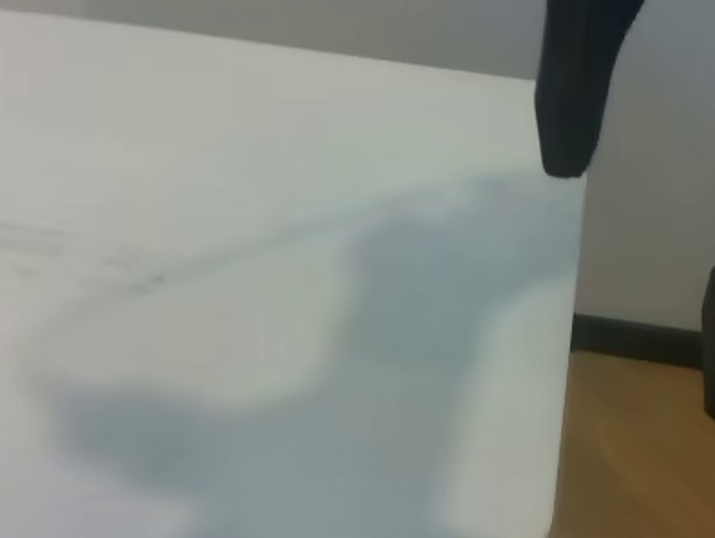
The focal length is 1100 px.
**What is the true 3D distance from the wooden floor at (663,477) to point (55,37)?
[a] 78.2 in
[b] 39.1 in
[c] 156.3 in**
[b] 39.1 in

**So which is further, the dark skirting at (636,337) or point (125,299)?
[a] the dark skirting at (636,337)
[b] point (125,299)**
[a] the dark skirting at (636,337)

**Point (607,415) farther than point (212,408) by?
[a] 22.2 in
[b] 39.6 in**
[b] 39.6 in

**the camera and the wooden floor at (663,477) more than 90 in apart?
[a] Yes
[b] No**
[b] No

**distance from camera to point (305,479)?
[a] 26.3 in
[b] 17.5 in**
[b] 17.5 in

**Say how far the dark skirting at (636,337) is from point (415,473).
[a] 31.6 in
[b] 22.2 in
[c] 45.1 in
[d] 64.4 in**
[c] 45.1 in

**What's the depth to point (415,473)?
[a] 12.3 in
[b] 8.5 in
[c] 25.2 in
[d] 17.6 in**
[d] 17.6 in

**How far does the camera sit from point (279,343)?
[a] 4.2 in
[b] 7.0 in
[c] 11.8 in
[d] 19.8 in**
[d] 19.8 in

